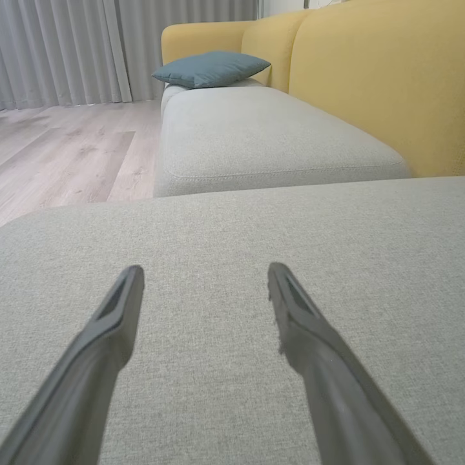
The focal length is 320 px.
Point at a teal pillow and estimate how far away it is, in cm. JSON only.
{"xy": [217, 68], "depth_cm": 156.8}
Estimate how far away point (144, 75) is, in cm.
337.5
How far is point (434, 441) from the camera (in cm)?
17.7
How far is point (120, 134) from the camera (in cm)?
229.4
